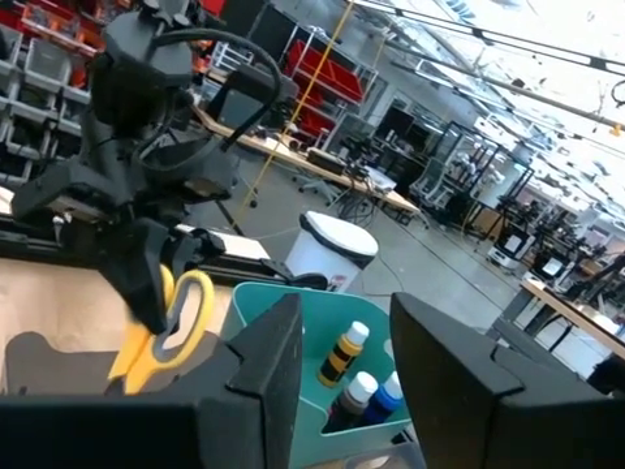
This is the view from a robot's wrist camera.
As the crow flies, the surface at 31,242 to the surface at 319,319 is 38.5 cm.
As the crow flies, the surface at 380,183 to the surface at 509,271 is 308.6 cm.
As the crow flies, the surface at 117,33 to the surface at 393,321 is 29.0 cm.
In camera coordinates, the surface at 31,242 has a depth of 51.2 cm.
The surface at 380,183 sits 307.2 cm from the camera.
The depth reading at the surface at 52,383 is 36.2 cm.
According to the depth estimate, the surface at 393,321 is 10.0 cm from the camera.
